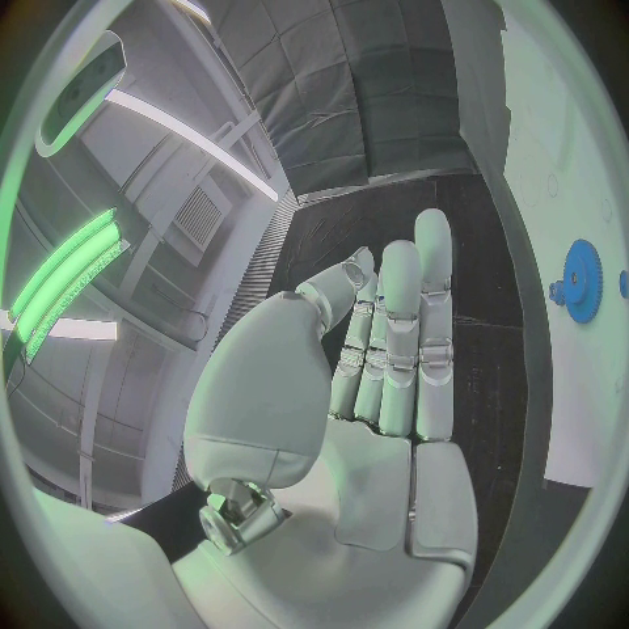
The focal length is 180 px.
What is the distance between the camera and pixel (168,257)? Reply in plain English.
Measured from the camera, pixel (168,257) is 1.41 m away.
What is the distance between the camera and pixel (320,236)? Reply in plain English.
Measured from the camera, pixel (320,236) is 1.17 m away.
What is the distance between the camera and pixel (216,253)? Reply in plain English.
Measured from the camera, pixel (216,253) is 1.84 m away.
What is the distance between the camera and pixel (181,405)? Reply in plain English.
Measured from the camera, pixel (181,405) is 1.32 m away.
What is the distance between the camera and pixel (206,315)? Reply in plain English.
Measured from the camera, pixel (206,315) is 1.74 m away.
What is the distance between the camera and pixel (320,123)? Reply in plain English.
Measured from the camera, pixel (320,123) is 0.86 m away.
Please report the distance between the lens and pixel (295,240). Reply in plain English.
From the viewpoint of this photo, pixel (295,240) is 1.29 m away.
